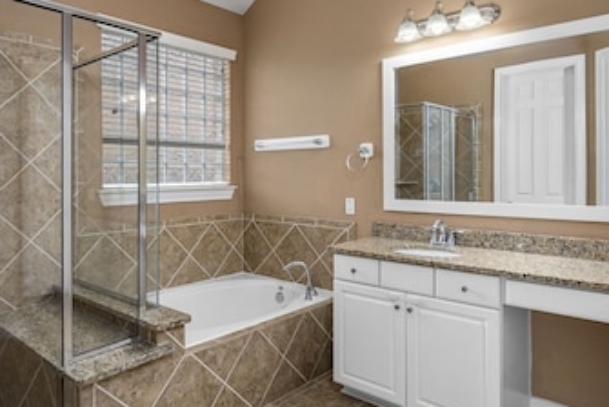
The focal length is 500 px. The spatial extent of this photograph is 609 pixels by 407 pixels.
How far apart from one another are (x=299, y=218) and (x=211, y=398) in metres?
1.45

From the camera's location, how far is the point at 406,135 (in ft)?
9.77

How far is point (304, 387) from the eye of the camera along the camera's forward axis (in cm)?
288

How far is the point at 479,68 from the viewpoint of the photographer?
270 centimetres

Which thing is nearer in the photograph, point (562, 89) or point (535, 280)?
point (535, 280)

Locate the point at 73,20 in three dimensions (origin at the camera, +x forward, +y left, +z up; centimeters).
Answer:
(186, 93, 73)

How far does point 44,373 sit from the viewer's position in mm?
1904

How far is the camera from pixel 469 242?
275 centimetres

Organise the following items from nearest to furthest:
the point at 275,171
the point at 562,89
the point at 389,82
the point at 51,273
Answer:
the point at 51,273, the point at 562,89, the point at 389,82, the point at 275,171

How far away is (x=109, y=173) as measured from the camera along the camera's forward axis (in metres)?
2.14

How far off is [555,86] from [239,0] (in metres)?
2.20

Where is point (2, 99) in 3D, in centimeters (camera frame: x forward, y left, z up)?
(180, 117, 41)

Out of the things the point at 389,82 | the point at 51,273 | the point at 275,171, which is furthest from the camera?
the point at 275,171

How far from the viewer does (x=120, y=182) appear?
85.6 inches

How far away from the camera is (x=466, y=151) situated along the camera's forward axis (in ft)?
9.05

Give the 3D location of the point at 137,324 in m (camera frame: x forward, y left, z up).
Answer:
(2.19, 0.76, -0.54)

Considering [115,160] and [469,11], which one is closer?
[115,160]

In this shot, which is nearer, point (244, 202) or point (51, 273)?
point (51, 273)

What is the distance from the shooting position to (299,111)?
3.45 meters

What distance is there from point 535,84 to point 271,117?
175 centimetres

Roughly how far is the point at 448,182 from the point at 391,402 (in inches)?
46.5

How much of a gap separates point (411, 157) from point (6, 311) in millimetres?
2202

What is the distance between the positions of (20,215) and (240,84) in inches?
86.8
